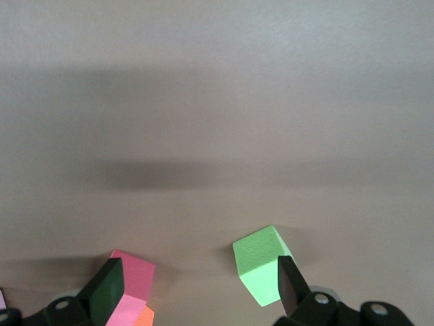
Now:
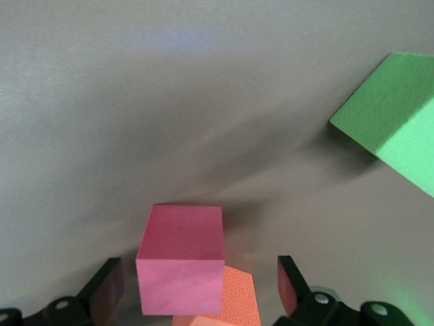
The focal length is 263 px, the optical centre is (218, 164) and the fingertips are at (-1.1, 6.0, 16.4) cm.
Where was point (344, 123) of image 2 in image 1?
[237, 251]
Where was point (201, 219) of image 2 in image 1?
[141, 269]
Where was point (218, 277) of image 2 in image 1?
[138, 311]
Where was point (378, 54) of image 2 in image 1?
[265, 223]
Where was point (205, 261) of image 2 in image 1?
[135, 299]
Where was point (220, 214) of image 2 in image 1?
[153, 270]
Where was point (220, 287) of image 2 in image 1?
[136, 316]
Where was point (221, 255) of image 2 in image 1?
[146, 298]
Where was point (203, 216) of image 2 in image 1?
[142, 268]
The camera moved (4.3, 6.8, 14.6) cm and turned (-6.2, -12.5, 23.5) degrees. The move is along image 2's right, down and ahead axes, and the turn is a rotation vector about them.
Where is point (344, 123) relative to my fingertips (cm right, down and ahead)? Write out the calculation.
Same point in image 1: (237, 251)
Lens distortion: small
Without the rotation = (237, 251) rotated by (6.2, 12.5, -23.5) degrees = (323, 198)
Parallax in y = 198 − 123 = 75 px
Pixels from centre = 198 − 164 = 34 px
Depth = (focal length × move down − pixels from centre × move ahead) / parallax = (263 × 6.8 − 34 × 14.6) / 75 = (1788.4 − 496.4) / 75 = 1292 / 75 = 17.2 cm
Right of the camera = (x − centre x) × depth / focal length = (344 − 218) × 17.2 / 263 = 8.2 cm
Down from the camera = (y − centre y) × depth / focal length = (123 − 164) × 17.2 / 263 = -2.7 cm
From the fingertips = (right, down, depth) − fingertips = (8.2, -2.7, 17.2) − (-1.1, 6.0, 16.4) = (9.3, -8.7, 0.8) cm
Between the fingers? no
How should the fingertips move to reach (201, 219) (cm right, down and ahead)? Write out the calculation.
Same point in image 1: (141, 269)
Lens distortion: small
Without the rotation = (141, 269) rotated by (6.2, 12.5, -23.5) degrees = (240, 245)
Parallax in x = 240 − 201 = 39 px
Pixels from centre = 240 − 218 = 22 px
Depth = (focal length × move right − pixels from centre × move ahead) / parallax = (263 × 4.3 − 22 × 14.6) / 39 = (1130.9 − 321.2) / 39 = 809.7 / 39 = 20.8 cm
Right of the camera = (x − centre x) × depth / focal length = (201 − 218) × 20.8 / 263 = -1.3 cm
Down from the camera = (y − centre y) × depth / focal length = (219 − 164) × 20.8 / 263 = 4.3 cm
From the fingertips = (right, down, depth) − fingertips = (-1.3, 4.3, 20.8) − (-1.1, 6.0, 16.4) = (-0.2, -1.7, 4.4) cm
Between the fingers? no
